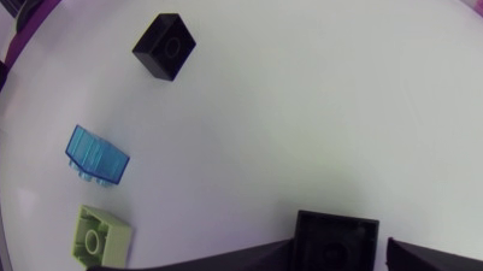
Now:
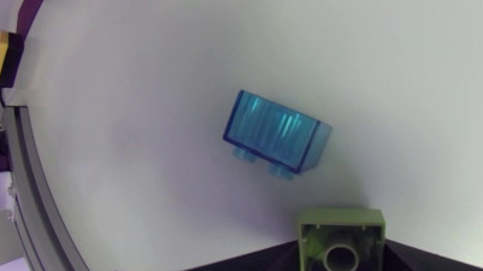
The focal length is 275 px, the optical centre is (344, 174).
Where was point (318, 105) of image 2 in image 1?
[126, 143]
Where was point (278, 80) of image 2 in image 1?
[113, 126]
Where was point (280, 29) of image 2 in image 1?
[122, 93]
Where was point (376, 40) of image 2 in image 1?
[166, 96]
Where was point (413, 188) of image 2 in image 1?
[166, 203]
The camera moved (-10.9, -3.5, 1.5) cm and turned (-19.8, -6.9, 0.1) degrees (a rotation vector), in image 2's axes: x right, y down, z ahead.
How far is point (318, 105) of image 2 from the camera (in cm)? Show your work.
Match in image 1: (126, 143)
Lens distortion: too large to triangulate
Depth ≈ 11.6 cm
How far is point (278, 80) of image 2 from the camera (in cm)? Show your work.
Match in image 1: (113, 126)
Lens distortion: too large to triangulate
Depth ≈ 11.7 cm
